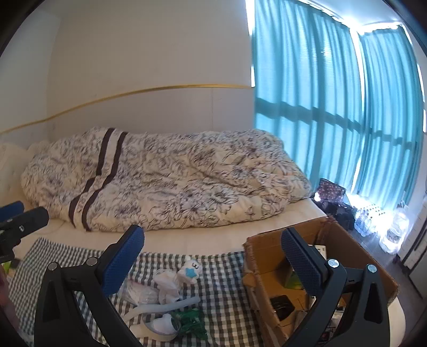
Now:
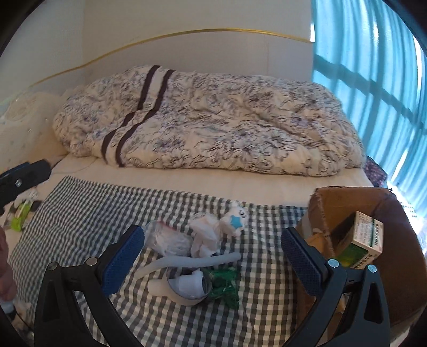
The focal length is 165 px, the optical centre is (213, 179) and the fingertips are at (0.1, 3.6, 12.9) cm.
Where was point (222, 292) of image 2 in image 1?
[189, 327]
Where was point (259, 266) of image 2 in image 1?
[217, 304]
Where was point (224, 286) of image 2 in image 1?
[189, 322]
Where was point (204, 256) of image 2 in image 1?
[169, 302]
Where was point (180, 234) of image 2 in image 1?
[147, 288]
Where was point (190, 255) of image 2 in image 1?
[158, 302]
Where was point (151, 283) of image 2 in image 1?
[132, 327]
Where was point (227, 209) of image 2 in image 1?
[183, 263]
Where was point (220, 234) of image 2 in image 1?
[179, 284]
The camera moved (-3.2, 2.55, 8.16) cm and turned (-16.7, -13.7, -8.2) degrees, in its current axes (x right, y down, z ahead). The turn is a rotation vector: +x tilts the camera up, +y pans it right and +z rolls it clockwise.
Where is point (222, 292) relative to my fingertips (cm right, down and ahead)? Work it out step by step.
Same point in image 1: (189, 327)
Lens distortion: too large to triangulate
Depth ≈ 20.9 cm
Right of the camera ≈ 1.4 cm
Down from the camera ≈ 17.2 cm
From the fingertips = (right, down, depth) − fingertips = (1.4, 17.2, 20.9) − (0.1, 3.6, 12.9) = (1.3, 13.6, 8.0) cm
Between the fingers? no
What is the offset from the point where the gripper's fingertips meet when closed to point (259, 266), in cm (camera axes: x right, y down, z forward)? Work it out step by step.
Same point in image 1: (217, 304)
Lens distortion: too large to triangulate
Depth ≈ 26.6 cm
Right of the camera ≈ 8.5 cm
Down from the camera ≈ 16.0 cm
From the fingertips = (right, down, depth) − fingertips = (8.5, 16.0, 26.6) − (0.1, 3.6, 12.9) = (8.4, 12.4, 13.7) cm
Between the fingers? no
